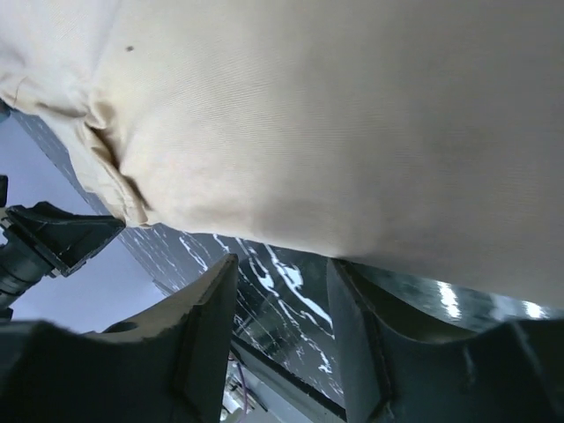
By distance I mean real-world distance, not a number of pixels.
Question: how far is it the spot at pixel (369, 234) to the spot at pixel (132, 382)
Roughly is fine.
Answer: 88 millimetres

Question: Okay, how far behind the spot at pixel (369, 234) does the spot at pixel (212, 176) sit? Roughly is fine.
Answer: 50 millimetres

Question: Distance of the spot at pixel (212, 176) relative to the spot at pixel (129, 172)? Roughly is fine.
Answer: 103 millimetres

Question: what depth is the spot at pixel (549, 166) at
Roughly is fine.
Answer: 67 millimetres

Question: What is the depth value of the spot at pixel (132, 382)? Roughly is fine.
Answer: 54 millimetres

